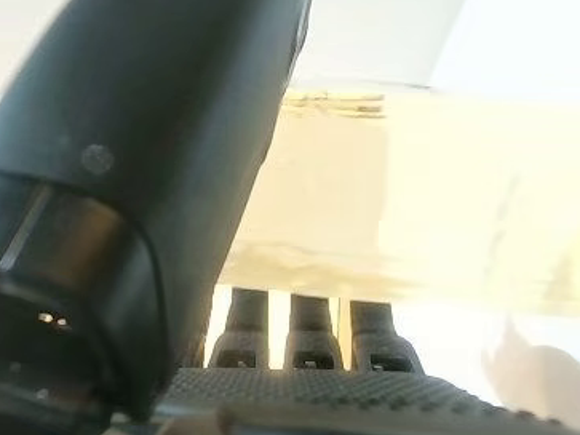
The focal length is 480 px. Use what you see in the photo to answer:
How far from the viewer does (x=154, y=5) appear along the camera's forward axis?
0.062 metres

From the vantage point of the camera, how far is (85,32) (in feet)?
0.191

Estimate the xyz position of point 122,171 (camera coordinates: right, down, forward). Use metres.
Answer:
(-0.018, -0.005, 0.052)

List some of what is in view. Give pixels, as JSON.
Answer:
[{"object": "bottle", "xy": [484, 213]}]

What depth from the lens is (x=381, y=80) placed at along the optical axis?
0.383 meters

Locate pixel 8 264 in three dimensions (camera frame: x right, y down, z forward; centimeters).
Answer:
(-2.9, 0.5, 4.7)

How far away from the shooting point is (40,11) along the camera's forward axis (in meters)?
0.341

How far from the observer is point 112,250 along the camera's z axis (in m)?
0.050

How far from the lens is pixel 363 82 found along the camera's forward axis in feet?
1.258

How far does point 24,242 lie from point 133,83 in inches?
0.86

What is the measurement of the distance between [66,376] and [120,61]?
0.126 ft

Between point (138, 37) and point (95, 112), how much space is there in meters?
0.012

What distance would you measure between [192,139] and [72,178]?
0.015 meters

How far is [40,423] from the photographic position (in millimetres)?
54

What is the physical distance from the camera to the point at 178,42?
61mm
